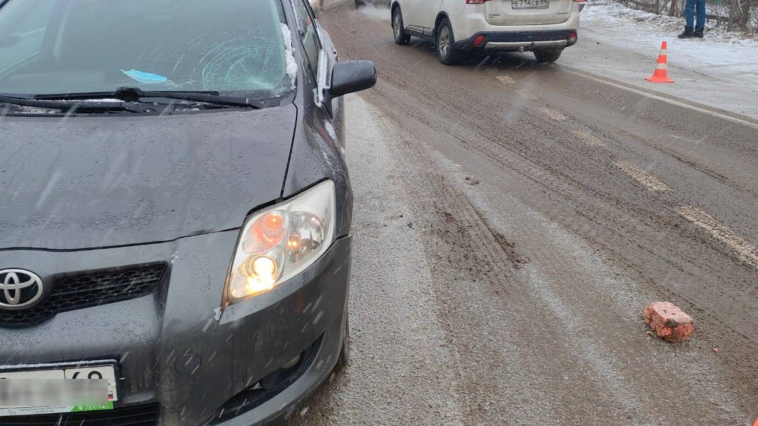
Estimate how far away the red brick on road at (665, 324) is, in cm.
320.1
